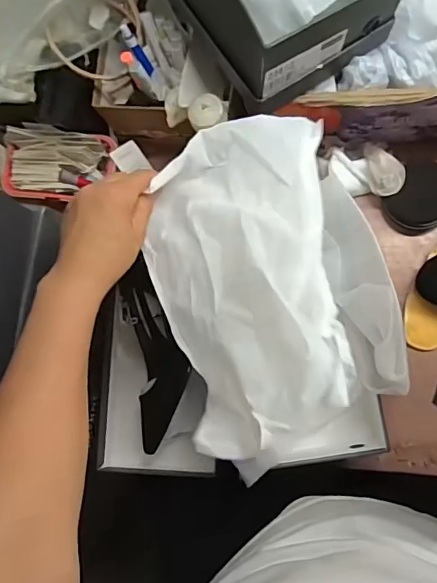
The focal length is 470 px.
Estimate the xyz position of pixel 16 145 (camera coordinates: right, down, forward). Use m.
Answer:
(-0.286, -0.212, 0.724)

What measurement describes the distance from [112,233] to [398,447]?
0.438m

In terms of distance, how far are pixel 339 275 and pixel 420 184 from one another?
0.596 ft

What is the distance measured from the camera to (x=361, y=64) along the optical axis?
51.1cm

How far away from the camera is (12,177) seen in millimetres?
714

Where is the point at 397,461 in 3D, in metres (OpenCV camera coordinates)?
(0.234, 0.219, 0.573)

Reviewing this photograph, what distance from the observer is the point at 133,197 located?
419 mm

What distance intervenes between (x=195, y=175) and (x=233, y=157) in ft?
0.143

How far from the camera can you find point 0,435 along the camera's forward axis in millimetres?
345

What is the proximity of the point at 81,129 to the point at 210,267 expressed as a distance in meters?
0.366

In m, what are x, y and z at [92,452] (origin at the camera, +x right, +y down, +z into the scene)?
(-0.159, 0.210, 0.628)

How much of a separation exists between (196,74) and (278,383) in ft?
1.382

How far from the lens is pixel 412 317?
588mm

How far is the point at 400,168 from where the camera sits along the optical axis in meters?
0.590

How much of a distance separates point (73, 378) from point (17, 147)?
1.565 feet

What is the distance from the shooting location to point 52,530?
32.5 centimetres

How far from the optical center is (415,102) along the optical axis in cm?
49.6

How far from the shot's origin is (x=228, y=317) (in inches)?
15.29
